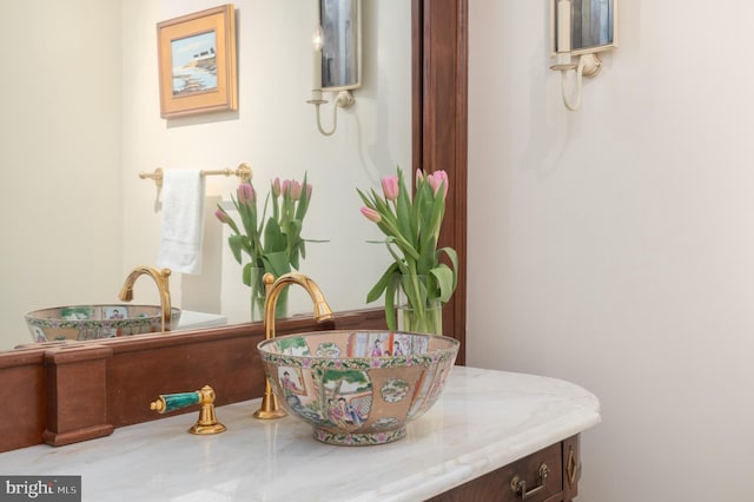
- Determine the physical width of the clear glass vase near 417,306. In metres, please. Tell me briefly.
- About 0.10 meters.
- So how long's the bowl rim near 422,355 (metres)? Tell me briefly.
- I'd say 0.38 meters.
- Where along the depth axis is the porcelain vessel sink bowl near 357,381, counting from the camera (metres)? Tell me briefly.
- It's about 2.13 meters away.
